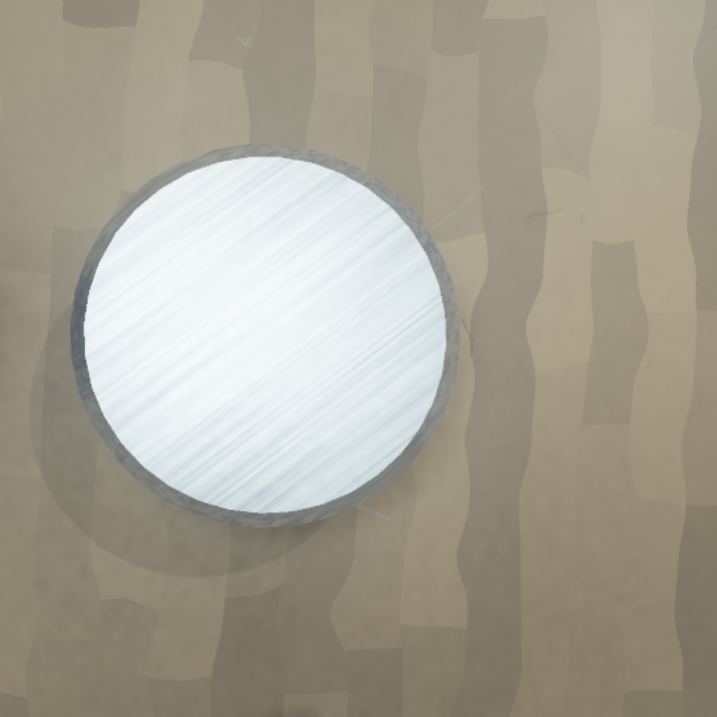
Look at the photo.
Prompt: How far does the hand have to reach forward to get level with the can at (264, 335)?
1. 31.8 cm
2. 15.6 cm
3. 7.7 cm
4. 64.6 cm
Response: 3.

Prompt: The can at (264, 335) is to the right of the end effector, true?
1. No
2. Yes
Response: 1.

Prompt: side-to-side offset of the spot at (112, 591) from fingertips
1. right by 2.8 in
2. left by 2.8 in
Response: 2.

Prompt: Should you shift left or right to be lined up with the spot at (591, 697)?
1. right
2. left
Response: 1.

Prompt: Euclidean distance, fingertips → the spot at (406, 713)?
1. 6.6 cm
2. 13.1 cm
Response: 2.

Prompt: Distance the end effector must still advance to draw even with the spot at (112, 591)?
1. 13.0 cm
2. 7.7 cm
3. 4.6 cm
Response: 2.

